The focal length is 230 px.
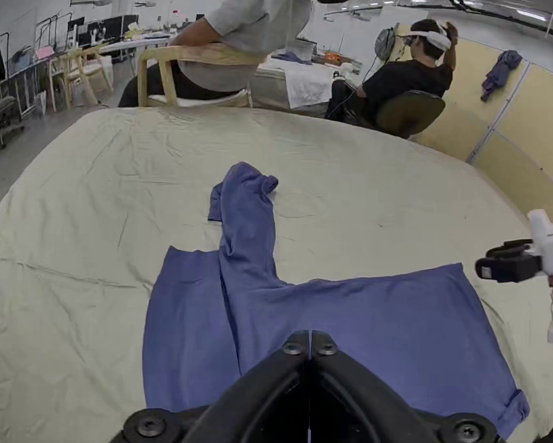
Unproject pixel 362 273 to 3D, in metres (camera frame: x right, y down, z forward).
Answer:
(0.135, 0.083, 0.342)

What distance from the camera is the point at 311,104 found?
167.2 centimetres

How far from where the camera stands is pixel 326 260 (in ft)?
1.154

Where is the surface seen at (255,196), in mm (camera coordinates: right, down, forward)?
(-39, -45, 417)

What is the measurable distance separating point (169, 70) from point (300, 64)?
1615mm

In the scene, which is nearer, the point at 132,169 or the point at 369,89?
the point at 132,169

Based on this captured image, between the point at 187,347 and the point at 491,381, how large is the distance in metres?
0.469

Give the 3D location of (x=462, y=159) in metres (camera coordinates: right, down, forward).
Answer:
(1.448, -0.519, 1.389)

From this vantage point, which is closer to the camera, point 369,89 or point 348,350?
point 348,350

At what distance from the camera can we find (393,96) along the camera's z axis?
1011 millimetres

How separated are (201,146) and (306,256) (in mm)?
382

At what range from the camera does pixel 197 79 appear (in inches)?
31.13

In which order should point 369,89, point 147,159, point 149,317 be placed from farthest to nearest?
point 369,89
point 147,159
point 149,317

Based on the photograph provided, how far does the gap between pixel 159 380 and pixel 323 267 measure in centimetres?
27.1

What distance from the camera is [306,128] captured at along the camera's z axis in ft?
2.351

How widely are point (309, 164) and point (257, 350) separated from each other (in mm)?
438

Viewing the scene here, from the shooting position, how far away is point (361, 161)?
2.025 feet

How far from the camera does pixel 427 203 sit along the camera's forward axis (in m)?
0.529

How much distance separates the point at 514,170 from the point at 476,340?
148.0cm

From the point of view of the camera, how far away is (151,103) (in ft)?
2.958

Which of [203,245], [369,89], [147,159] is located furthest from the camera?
[369,89]

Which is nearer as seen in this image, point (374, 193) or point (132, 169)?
point (132, 169)

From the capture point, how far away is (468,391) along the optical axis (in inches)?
7.78
